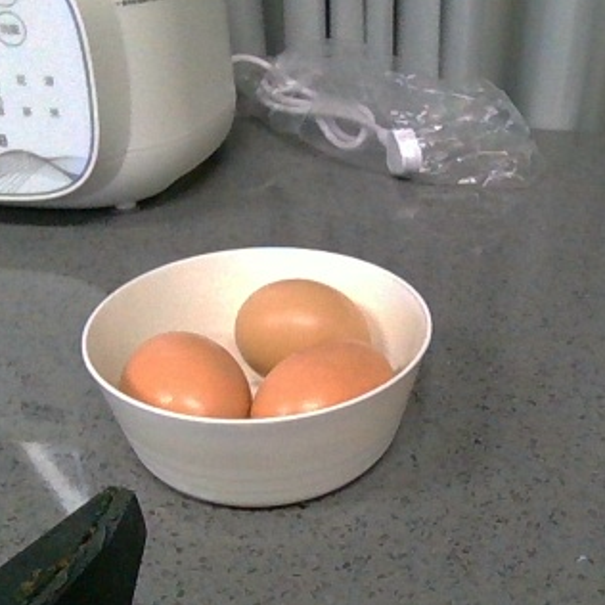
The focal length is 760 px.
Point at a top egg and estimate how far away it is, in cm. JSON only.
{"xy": [291, 316], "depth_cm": 28.1}
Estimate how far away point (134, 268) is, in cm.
40.7
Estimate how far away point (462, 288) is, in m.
0.396
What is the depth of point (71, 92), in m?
0.396
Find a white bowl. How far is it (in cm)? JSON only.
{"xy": [280, 460], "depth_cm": 23.0}
